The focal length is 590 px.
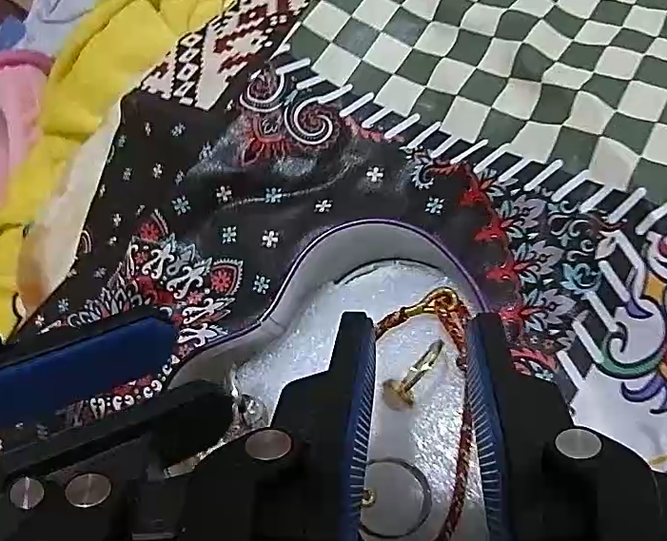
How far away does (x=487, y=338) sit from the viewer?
110mm

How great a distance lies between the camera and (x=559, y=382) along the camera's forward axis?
0.164 m

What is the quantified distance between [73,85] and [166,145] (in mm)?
205

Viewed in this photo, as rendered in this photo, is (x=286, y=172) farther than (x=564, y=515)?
Yes

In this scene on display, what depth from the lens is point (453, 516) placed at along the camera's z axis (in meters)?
0.136

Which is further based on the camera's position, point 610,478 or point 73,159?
point 73,159

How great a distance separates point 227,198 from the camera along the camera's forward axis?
218 millimetres

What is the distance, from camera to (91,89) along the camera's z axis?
0.378 m

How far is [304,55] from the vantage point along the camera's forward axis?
0.223 meters

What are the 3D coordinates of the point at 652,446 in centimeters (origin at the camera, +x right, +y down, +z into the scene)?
(8.7, 5.3, 14.3)

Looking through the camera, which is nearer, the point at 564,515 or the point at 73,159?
the point at 564,515

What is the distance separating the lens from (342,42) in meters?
0.226

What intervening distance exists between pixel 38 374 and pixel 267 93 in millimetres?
140

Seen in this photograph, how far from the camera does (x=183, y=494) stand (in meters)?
0.078

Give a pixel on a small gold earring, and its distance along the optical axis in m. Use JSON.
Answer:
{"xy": [417, 371], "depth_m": 0.156}

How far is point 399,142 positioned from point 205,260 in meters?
0.085

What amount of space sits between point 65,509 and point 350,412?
1.82 inches

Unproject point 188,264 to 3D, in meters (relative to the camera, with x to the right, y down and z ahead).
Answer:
(-0.054, -0.001, 0.216)
